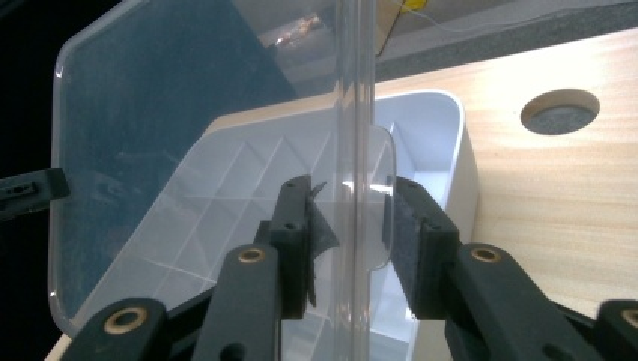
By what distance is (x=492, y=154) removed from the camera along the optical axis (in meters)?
0.261

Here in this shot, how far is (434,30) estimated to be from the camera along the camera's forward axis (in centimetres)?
154.8

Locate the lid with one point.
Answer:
[188,113]

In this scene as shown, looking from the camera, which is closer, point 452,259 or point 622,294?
point 452,259

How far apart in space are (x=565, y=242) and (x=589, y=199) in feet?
0.113

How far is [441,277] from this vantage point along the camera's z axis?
0.073 metres

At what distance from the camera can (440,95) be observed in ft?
0.705

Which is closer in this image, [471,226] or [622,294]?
[622,294]

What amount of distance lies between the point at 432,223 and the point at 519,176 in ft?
0.674

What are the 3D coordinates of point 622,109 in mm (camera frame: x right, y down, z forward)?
(214, -50, 229)

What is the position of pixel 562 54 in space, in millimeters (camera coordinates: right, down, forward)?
(214, -110, 285)

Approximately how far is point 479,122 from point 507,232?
11.1cm

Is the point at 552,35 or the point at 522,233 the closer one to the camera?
the point at 522,233

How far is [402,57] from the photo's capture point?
5.102ft

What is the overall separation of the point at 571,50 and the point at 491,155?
0.126 m

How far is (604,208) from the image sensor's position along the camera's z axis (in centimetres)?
19.9

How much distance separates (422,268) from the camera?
74 millimetres

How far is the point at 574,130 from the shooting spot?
0.247m
